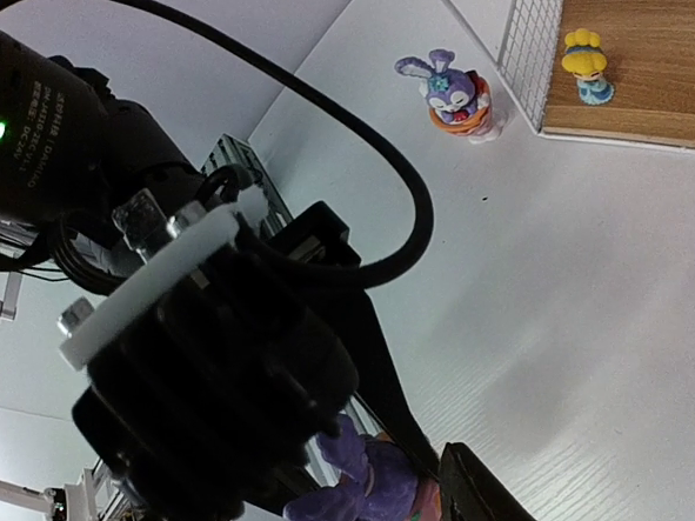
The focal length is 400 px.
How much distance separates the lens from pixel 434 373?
11.20 inches

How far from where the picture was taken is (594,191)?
0.234 metres

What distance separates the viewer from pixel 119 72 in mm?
469

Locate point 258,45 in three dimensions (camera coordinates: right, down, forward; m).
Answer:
(-0.133, -0.324, 0.539)

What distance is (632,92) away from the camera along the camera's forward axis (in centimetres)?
21.4

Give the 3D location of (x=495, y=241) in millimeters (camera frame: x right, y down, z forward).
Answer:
(107, -14, 280)

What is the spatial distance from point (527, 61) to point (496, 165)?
0.103m

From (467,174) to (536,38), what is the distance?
5.66 inches

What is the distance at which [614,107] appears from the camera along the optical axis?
222 mm

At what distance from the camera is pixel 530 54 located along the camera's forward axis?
29.2 cm

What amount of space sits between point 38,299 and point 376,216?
2.781 feet

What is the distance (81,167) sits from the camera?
109mm

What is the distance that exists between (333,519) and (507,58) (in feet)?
0.841

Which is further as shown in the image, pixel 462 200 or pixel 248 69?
pixel 248 69

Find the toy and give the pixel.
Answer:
(369, 491)

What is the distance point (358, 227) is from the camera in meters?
0.384

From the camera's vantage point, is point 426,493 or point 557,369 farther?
point 557,369
